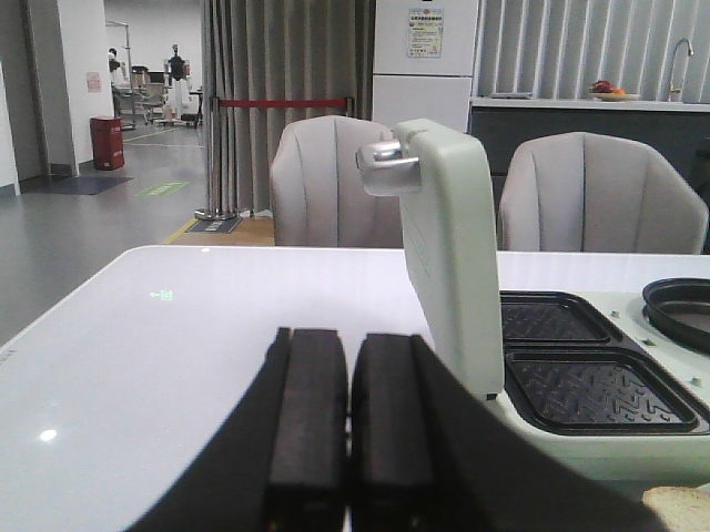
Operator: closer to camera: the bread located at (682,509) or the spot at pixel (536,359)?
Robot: The nearer one is the bread located at (682,509).
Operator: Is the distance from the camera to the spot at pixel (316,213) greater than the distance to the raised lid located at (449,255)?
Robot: yes
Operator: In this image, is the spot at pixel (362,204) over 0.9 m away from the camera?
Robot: yes
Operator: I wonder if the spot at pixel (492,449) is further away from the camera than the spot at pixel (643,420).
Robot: no
